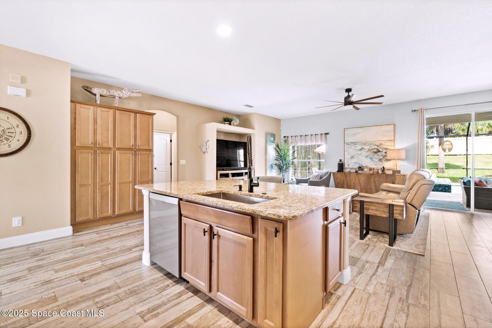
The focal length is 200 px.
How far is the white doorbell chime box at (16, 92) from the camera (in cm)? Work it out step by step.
Opposite edges: (7, 90), (26, 93)
True size ≈ 27.6 cm
Size in the image = √((26 − 7)² + (93 − 90)²) = 19 px
Distance = focal length × true size ÷ size in the image = 200 × 27.6 ÷ 19 = 290.5 cm
